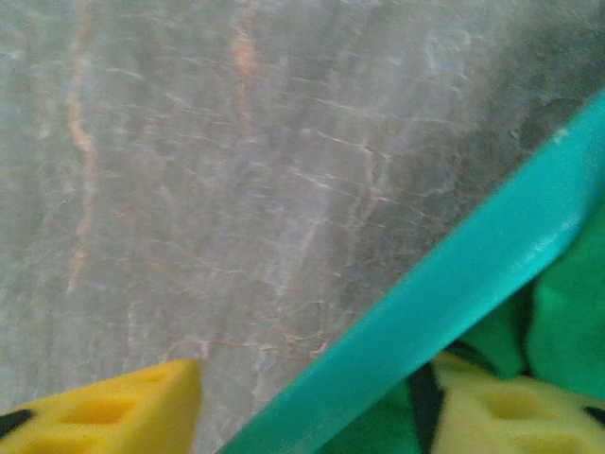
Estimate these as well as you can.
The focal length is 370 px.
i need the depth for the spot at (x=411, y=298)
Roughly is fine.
69 mm
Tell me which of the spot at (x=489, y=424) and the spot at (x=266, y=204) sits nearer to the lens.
the spot at (x=489, y=424)
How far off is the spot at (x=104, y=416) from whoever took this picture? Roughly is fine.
72 mm
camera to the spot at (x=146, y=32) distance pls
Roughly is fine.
189 mm
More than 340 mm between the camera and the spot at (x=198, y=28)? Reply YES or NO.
NO
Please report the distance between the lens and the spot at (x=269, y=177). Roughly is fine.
181 mm
